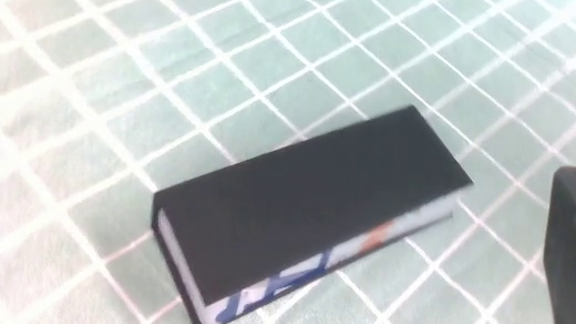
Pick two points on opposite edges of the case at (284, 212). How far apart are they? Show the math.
Actual span: about 17.1 cm
Edges: (169, 269), (439, 138)
Span in pixels = sqrt((439 - 169)^2 + (269 - 138)^2) = 300 px
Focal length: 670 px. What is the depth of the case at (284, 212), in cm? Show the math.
Distance = focal length * actual span / span in pixels = 670 * 17.1 / 300 = 38.2 cm
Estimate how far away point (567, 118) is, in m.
0.507
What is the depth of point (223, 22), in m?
0.479
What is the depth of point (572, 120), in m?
0.507
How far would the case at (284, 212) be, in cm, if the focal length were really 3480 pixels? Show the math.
Distance = focal length * actual span / span in pixels = 3480 * 17.1 / 300 = 198.4 cm
